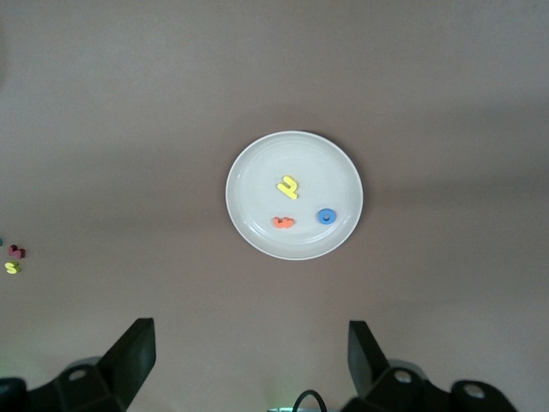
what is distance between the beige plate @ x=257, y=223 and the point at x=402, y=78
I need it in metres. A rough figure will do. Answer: Roughly 0.29 m.
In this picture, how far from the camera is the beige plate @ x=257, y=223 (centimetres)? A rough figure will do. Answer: Approximately 52 cm.
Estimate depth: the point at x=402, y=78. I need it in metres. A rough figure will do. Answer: Roughly 0.42 m.
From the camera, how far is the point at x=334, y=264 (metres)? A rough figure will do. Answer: Approximately 0.54 m.
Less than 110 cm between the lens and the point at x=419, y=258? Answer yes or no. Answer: Yes
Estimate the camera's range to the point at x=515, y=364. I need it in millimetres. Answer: Its depth is about 557 mm.
